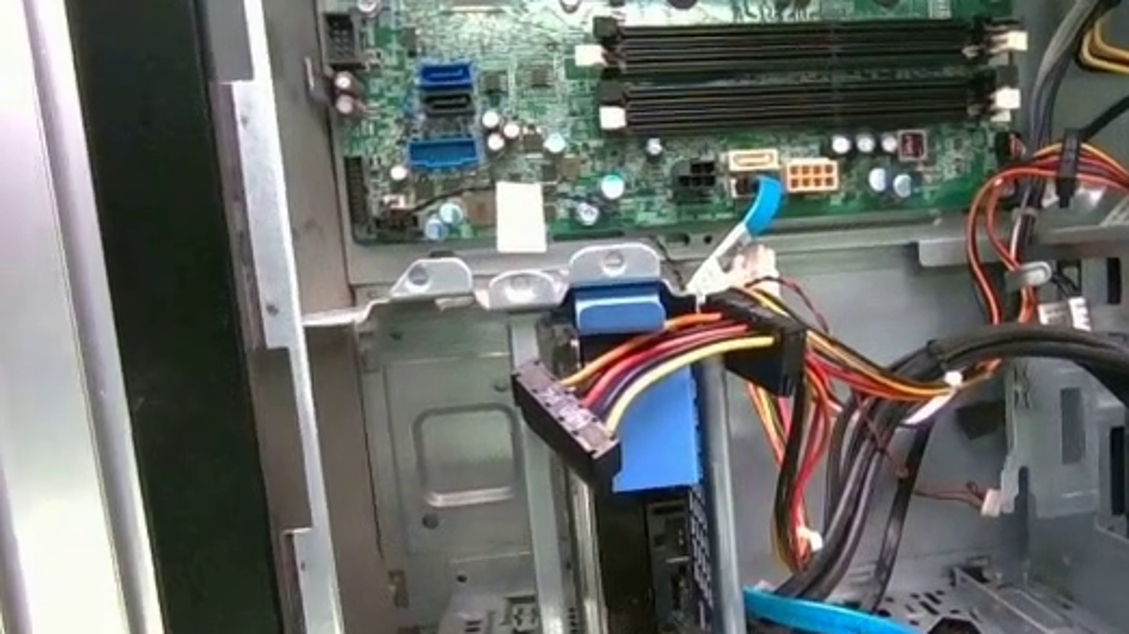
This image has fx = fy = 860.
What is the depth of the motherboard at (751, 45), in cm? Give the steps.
Actual size ≈ 23.7 cm
Edges: (325, 45), (1004, 45)
Size in the image = 1004 - 325 = 679 px
Depth = focal length · actual size / size in the image = 860 · 23.7 / 679 = 30.0 cm
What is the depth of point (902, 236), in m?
0.338
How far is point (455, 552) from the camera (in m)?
0.324
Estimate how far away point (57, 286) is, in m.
0.296
